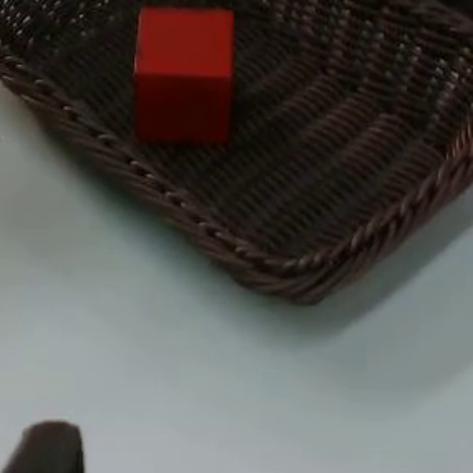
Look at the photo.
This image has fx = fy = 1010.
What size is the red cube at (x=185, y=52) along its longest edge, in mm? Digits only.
68

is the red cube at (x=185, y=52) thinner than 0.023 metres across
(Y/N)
N

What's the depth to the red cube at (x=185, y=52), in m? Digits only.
0.499

